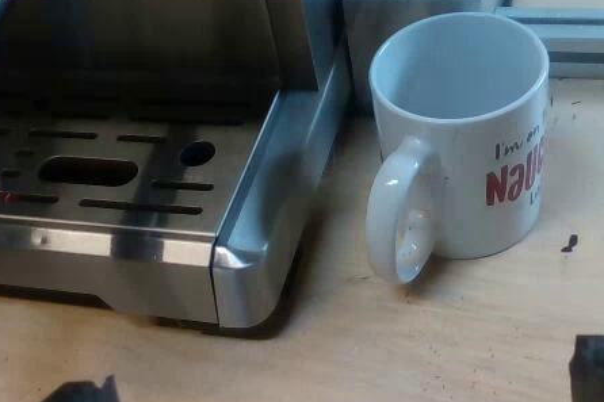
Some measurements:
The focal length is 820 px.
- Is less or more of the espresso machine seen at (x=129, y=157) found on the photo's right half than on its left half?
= less
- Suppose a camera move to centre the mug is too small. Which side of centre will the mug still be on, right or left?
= right
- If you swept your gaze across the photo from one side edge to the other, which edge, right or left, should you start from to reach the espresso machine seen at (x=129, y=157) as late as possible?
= right
